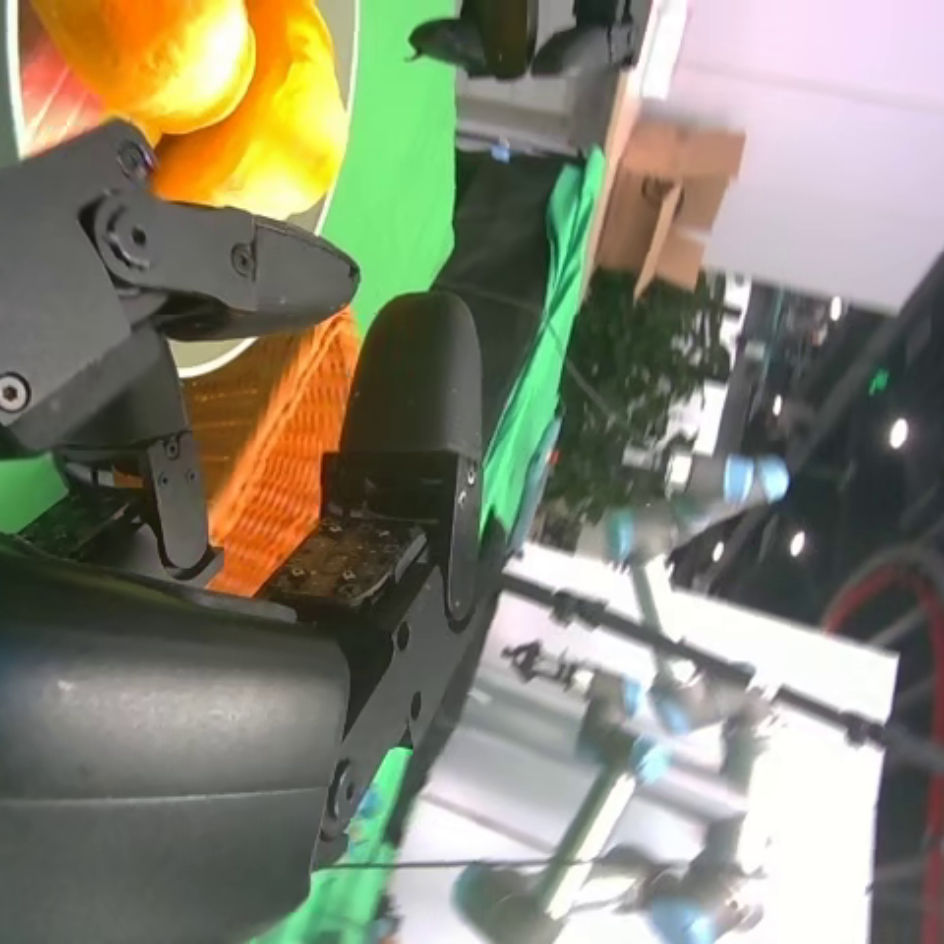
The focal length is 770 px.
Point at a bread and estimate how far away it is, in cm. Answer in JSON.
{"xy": [193, 79], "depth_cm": 21.2}
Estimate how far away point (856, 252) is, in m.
2.298
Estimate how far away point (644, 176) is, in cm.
208.6
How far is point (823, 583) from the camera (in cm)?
499.5
